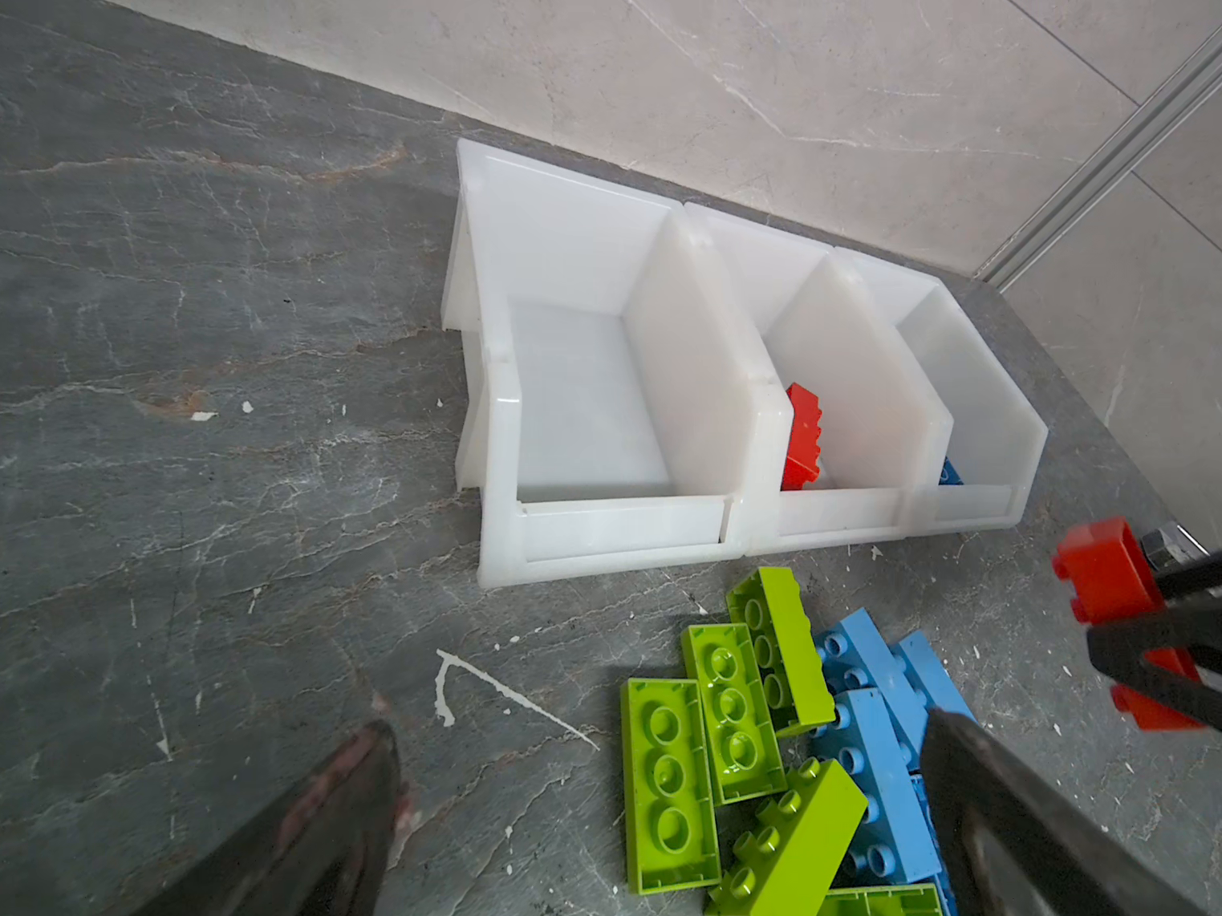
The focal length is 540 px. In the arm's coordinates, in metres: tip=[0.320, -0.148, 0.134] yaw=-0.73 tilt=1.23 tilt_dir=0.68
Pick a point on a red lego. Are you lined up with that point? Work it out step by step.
Red lego: pixel (801, 472)
Where the gripper would land if lowered vertically: (516, 861)
Offset right in the image ~ 0.121 m
Offset up in the image ~ 0.166 m
Image right, in the arm's axes = (cos(yaw), sin(yaw)) = (cos(-0.73), sin(-0.73)) = (0.745, -0.667)
Image up, in the arm's axes = (-sin(yaw), cos(yaw)) = (0.667, 0.745)
Move = offset right * image right + offset up * image up = 0.121 * (0.745, -0.667) + 0.166 * (0.667, 0.745) = (0.201, 0.043) m
New position = tip + move = (0.320, -0.148) + (0.201, 0.043) = (0.521, -0.105) m
Length of the move = sqrt(0.201**2 + 0.043**2) = 0.206 m
Lined up (within 0.02 m)? 0.206 >= 0.02, so no
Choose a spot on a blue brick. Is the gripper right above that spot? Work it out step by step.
Blue brick: pixel (891, 853)
Where the gripper would land if lowered vertically: (516, 861)
Offset right in the image ~ 0.135 m
Offset up in the image ~ 0.004 m
Image right, in the arm's axes = (cos(yaw), sin(yaw)) = (cos(-0.73), sin(-0.73)) = (0.745, -0.667)
Image up, in the arm's axes = (-sin(yaw), cos(yaw)) = (0.667, 0.745)
Move = offset right * image right + offset up * image up = 0.135 * (0.745, -0.667) + 0.004 * (0.667, 0.745) = (0.103, -0.087) m
New position = tip + move = (0.320, -0.148) + (0.103, -0.087) = (0.423, -0.235) m
Length of the move = sqrt(0.103**2 + (-0.087)**2) = 0.135 m
Lined up (within 0.02 m)? 0.135 >= 0.02, so no
